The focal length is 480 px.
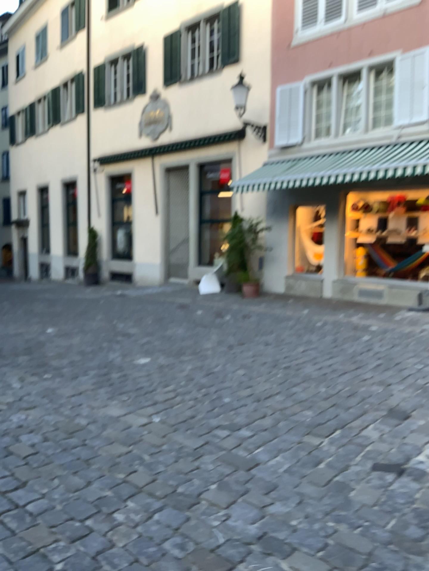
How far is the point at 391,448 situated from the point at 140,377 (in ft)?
7.32

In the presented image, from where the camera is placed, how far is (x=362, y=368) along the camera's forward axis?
4.78 meters

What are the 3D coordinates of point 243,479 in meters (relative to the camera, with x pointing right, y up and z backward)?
(0.16, -1.07, -2.56)

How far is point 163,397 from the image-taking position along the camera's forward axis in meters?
3.82

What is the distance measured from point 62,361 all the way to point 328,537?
3323mm

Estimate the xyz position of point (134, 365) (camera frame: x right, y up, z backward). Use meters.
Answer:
(-0.77, -0.84, -4.69)

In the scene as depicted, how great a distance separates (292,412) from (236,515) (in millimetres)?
1415

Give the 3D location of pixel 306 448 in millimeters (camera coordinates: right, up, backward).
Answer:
(570, -1042, -2961)

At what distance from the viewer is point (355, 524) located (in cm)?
219

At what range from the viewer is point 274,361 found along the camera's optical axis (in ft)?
16.3

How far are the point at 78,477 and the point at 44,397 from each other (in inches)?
52.8

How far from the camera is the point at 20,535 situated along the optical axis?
1993 mm

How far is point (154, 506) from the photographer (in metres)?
2.27

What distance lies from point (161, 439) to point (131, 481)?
0.55 meters

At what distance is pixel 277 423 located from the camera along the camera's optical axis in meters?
3.33

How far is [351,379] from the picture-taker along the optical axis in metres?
4.40

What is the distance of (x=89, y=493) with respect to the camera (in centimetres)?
236
